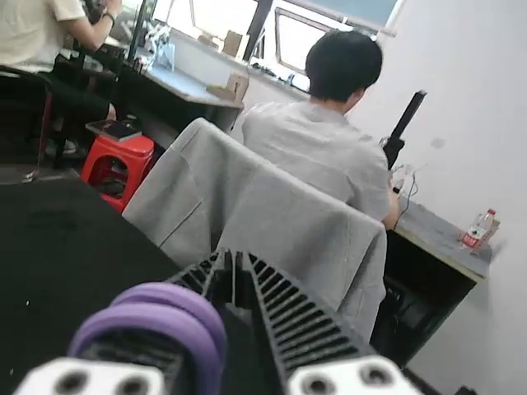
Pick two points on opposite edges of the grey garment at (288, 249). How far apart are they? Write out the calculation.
Physical size ~ 54.4 cm
Endpoints: (152, 169), (379, 302)
Size in the image = sqrt((379 - 152)**2 + (302 - 169)**2) = 263 px
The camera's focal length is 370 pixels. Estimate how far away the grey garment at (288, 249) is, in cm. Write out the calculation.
Distance = focal length * physical size / size in the image = 370 * 54.4 / 263 = 76.5 cm
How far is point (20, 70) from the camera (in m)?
1.59
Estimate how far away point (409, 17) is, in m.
1.98
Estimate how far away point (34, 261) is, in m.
0.56
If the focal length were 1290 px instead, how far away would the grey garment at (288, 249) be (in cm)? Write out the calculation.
Distance = focal length * physical size / size in the image = 1290 * 54.4 / 263 = 266.8 cm
